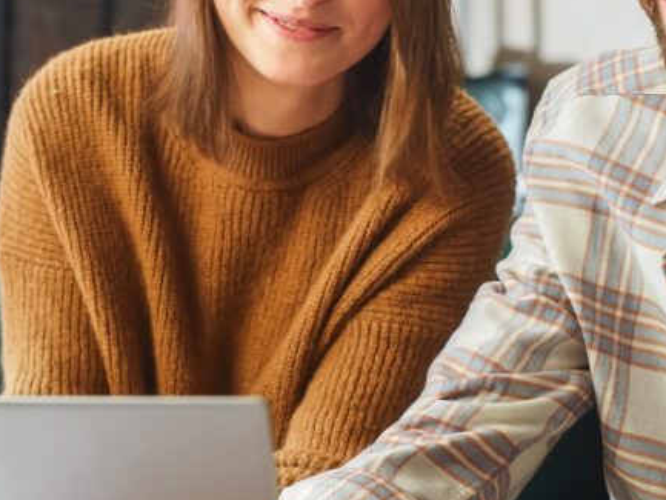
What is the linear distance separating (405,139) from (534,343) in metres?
0.31

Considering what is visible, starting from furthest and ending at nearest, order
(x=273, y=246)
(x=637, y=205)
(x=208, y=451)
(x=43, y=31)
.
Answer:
(x=43, y=31), (x=273, y=246), (x=637, y=205), (x=208, y=451)

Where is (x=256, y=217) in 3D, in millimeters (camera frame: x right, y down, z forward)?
(-79, -33, 2024)

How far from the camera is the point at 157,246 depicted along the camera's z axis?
79.5 inches

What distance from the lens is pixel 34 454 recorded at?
40.3 inches

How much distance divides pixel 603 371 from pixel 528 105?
3.23m

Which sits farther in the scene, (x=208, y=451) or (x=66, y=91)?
(x=66, y=91)

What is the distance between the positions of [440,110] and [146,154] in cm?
32

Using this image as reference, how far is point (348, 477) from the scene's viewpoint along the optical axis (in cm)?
154

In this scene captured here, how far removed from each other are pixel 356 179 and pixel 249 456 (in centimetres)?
104

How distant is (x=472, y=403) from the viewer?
1673 mm

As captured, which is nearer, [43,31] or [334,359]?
[334,359]

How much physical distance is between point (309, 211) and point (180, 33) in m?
0.23

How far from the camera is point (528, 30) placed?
16.7 feet

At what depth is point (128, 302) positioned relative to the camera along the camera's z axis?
6.64 ft

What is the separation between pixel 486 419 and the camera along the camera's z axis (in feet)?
5.47

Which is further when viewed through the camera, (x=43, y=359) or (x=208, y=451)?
(x=43, y=359)

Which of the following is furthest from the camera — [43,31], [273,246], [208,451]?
[43,31]

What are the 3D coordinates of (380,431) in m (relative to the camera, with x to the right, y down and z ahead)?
(0.05, 0.18, 1.89)

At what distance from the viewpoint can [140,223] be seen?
203 cm

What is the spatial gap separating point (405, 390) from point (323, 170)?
0.26 metres

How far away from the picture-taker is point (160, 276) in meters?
2.02

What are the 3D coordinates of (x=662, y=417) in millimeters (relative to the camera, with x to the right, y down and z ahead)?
(288, 147, 1722)
